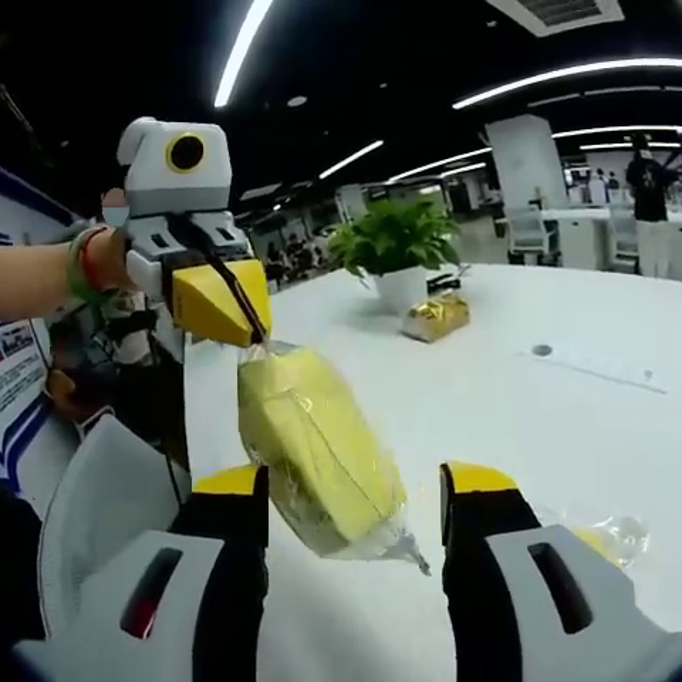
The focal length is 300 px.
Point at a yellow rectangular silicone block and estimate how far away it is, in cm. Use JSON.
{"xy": [337, 486], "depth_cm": 9.6}
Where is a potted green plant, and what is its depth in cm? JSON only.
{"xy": [399, 240], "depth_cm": 73.3}
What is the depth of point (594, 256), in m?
2.132
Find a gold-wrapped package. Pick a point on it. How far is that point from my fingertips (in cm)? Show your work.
Where the fingertips would meet: pixel (378, 458), depth ~ 12.8 cm
Gold-wrapped package: pixel (431, 320), depth ~ 61.8 cm
Ahead = object depth - fingertip depth = 61.8 - 12.8 = 49.0 cm
Right of the fingertips ~ 15.3 cm
Down from the fingertips ~ -8.8 cm
Distance = sqrt(ahead**2 + right**2 + down**2) = sqrt(49.0**2 + 15.3**2 + (-8.8)**2) = 52.1 cm
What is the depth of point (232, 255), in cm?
15.2
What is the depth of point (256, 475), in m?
0.093
